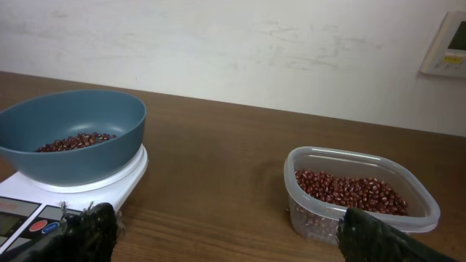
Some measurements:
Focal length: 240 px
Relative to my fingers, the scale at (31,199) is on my left.
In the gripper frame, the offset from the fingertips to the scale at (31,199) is 24 cm to the left, 12 cm down and 14 cm forward.
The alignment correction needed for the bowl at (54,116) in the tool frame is 26 cm to the left and 5 cm down.
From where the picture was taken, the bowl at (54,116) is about 34 cm away.
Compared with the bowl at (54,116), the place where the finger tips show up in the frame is lower.
